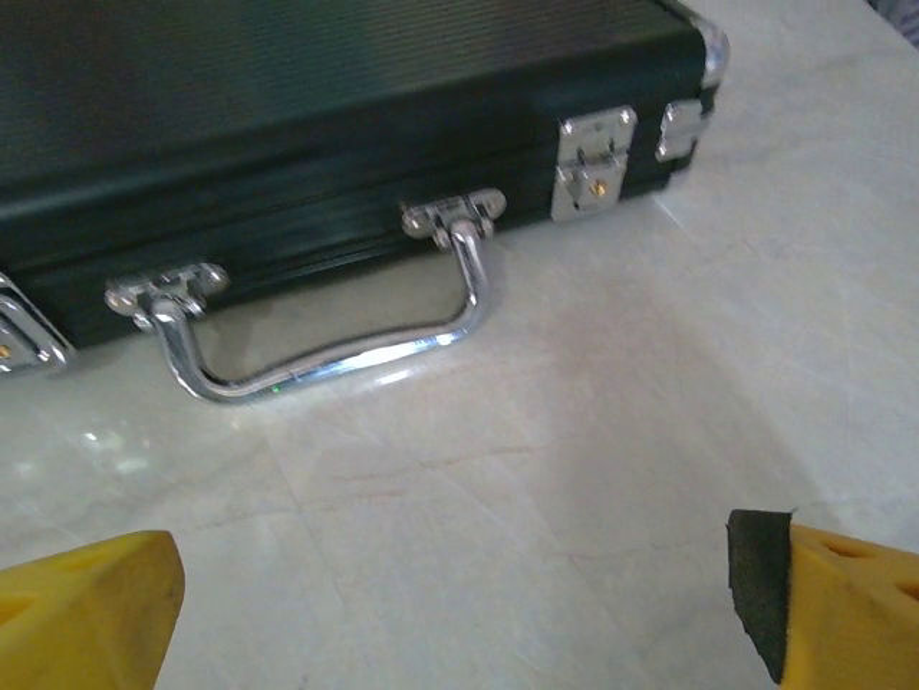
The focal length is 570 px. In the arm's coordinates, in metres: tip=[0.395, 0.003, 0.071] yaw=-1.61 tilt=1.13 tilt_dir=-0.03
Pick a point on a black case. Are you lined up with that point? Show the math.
Black case: at (256, 137)
Going straight down, the gripper lands at: (468, 639)
Offset right in the image ~ -0.057 m
Offset up in the image ~ 0.117 m
Image right, in the arm's axes = (cos(yaw), sin(yaw)) = (cos(-1.61), sin(-1.61)) = (-0.039, -0.999)
Image up, in the arm's axes = (-sin(yaw), cos(yaw)) = (0.999, -0.039)
Move = offset right * image right + offset up * image up = -0.057 * (-0.039, -0.999) + 0.117 * (0.999, -0.039) = (0.119, 0.052) m
New position = tip + move = (0.395, 0.003) + (0.119, 0.052) = (0.514, 0.055) m
Length of the move = sqrt(0.119**2 + 0.052**2) = 0.130 m
Lined up (within 0.02 m)? 0.130 >= 0.02, so no
